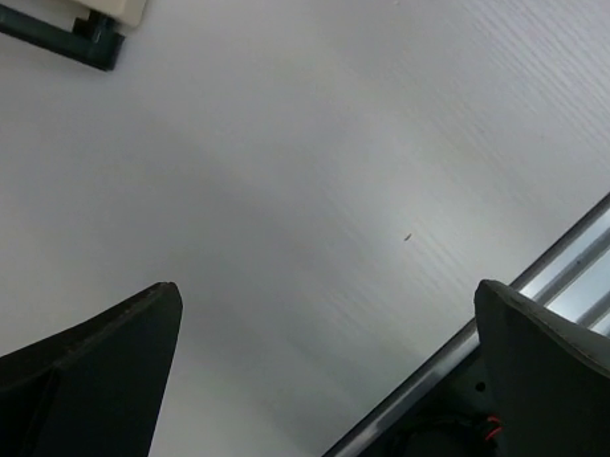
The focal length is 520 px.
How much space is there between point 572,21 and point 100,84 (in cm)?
27.2

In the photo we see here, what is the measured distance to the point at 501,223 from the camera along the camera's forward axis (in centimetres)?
30.4

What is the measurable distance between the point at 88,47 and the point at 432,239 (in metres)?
0.22

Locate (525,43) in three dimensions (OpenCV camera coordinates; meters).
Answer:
(0.125, -0.105, 0.287)

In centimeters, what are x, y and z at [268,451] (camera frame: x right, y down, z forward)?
(-2.3, 14.4, 33.5)

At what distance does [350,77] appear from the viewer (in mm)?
296

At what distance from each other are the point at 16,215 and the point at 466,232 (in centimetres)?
27.2

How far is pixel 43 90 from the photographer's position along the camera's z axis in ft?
1.00

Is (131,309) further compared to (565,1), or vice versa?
(565,1)

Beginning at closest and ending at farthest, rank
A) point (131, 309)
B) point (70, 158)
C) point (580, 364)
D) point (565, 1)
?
point (580, 364) < point (131, 309) < point (565, 1) < point (70, 158)

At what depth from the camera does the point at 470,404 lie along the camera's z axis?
0.32 meters

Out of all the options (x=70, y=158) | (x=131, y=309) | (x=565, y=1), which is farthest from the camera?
(x=70, y=158)

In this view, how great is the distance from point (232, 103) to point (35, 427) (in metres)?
0.24

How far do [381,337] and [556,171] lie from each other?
144 mm

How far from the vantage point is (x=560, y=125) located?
0.29 m

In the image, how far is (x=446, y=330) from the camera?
0.32 meters

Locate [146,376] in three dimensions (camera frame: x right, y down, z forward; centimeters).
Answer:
(-3.8, 3.6, 12.5)

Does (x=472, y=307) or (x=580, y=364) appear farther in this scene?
(x=472, y=307)

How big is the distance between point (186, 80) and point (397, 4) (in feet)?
0.42

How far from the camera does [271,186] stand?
0.31 meters

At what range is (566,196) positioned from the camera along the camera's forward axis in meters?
0.30

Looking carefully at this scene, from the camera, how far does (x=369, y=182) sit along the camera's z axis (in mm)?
305
